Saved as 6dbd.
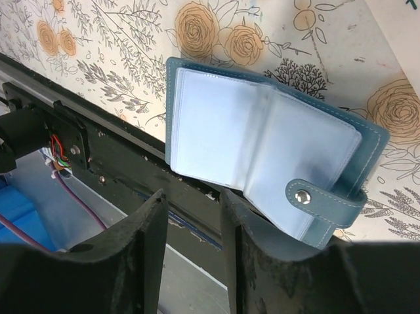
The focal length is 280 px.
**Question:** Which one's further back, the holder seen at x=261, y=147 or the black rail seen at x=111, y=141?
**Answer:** The black rail.

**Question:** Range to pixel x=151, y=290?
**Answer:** About 9.6 centimeters.

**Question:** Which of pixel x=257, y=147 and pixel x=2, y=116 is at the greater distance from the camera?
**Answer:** Pixel x=2, y=116.

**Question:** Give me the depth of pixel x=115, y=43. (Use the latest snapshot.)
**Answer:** About 26.3 centimeters.

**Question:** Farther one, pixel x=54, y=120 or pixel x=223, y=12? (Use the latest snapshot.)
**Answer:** Pixel x=54, y=120.

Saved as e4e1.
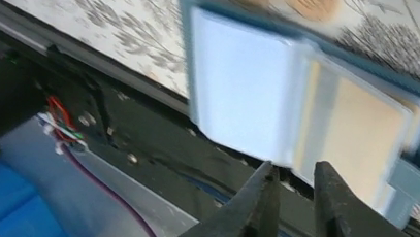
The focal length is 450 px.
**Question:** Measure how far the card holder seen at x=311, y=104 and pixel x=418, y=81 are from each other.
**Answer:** About 5.9 centimeters.

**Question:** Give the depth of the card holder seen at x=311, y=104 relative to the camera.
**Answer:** About 23.3 centimeters.

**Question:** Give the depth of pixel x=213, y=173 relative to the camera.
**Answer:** About 37.2 centimeters.

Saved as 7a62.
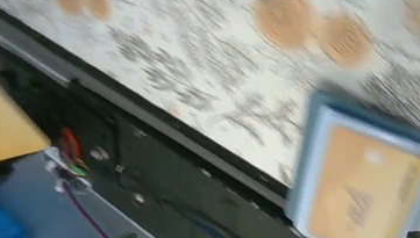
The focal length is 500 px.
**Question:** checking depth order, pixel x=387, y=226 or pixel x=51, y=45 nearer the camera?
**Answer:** Pixel x=387, y=226.

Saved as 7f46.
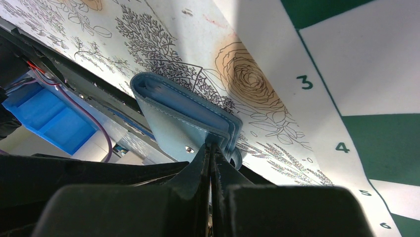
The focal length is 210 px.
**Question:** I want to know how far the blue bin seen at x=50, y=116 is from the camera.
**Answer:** About 63.1 centimeters.

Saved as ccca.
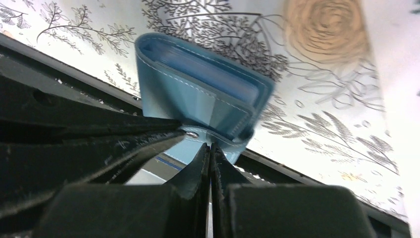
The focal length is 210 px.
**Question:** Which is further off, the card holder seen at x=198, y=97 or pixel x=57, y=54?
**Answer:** Pixel x=57, y=54.

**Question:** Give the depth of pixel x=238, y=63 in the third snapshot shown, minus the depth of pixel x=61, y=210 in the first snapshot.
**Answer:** -23.7 centimeters.

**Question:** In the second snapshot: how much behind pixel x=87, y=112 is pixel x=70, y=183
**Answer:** About 20.4 centimeters.

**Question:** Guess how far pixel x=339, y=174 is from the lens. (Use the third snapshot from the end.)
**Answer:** About 27.9 centimeters.

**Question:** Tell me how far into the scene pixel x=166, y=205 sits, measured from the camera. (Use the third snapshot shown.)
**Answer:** About 45.3 centimeters.

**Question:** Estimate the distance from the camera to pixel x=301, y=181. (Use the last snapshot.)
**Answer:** About 17.7 centimeters.

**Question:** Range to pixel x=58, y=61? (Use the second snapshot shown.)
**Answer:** About 42.6 centimeters.

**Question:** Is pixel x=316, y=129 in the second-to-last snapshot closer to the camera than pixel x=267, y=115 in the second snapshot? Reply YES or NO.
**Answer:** YES.

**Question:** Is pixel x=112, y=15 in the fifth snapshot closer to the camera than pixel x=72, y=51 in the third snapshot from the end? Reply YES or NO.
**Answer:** YES.

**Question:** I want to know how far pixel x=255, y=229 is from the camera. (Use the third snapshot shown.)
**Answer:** About 38.3 centimeters.

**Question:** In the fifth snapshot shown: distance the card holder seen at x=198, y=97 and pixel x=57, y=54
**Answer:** About 15.0 centimeters.

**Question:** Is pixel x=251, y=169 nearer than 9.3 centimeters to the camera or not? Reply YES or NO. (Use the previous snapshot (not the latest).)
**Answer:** NO.

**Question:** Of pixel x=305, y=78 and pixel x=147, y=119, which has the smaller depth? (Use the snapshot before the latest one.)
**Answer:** Pixel x=305, y=78.

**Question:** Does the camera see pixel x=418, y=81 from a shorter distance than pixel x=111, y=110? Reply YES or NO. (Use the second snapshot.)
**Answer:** YES.

